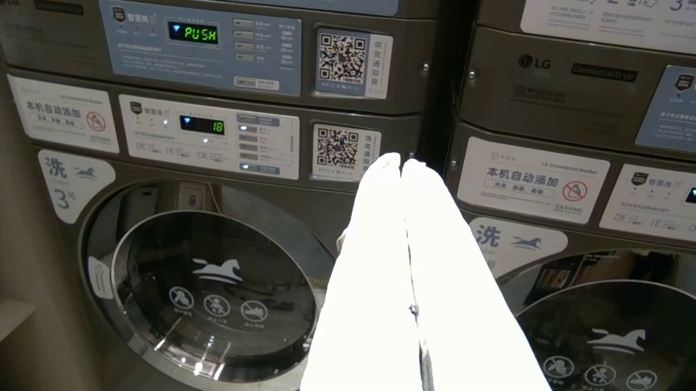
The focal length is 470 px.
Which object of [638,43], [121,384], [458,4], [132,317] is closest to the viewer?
[638,43]

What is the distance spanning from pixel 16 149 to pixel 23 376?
674mm

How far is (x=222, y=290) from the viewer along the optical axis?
913 mm

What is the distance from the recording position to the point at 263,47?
64.1cm

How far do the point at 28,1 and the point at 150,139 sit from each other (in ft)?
0.789

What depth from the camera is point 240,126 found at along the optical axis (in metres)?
0.707

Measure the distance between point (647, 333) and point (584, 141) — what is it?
397 millimetres

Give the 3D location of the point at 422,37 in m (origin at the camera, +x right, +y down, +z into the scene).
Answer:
(0.098, -0.206, 0.625)

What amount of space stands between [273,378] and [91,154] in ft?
1.853

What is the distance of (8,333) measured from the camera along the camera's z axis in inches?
41.07

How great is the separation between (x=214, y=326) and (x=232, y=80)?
52.6cm

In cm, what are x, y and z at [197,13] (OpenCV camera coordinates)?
(-19.6, -23.8, 63.0)

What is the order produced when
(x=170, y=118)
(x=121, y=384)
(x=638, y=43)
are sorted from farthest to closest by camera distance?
(x=121, y=384)
(x=170, y=118)
(x=638, y=43)

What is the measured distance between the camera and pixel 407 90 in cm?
65.9

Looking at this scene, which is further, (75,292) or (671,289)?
(75,292)

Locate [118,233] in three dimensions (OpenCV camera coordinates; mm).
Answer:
(-423, 71, 883)

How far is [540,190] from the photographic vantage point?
2.218ft

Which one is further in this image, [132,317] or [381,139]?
[132,317]

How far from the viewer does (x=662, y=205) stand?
25.59 inches

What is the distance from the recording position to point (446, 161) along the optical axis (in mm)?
718

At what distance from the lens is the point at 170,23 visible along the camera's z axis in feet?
2.109

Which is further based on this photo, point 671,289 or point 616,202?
point 671,289

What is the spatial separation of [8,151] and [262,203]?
47.4cm
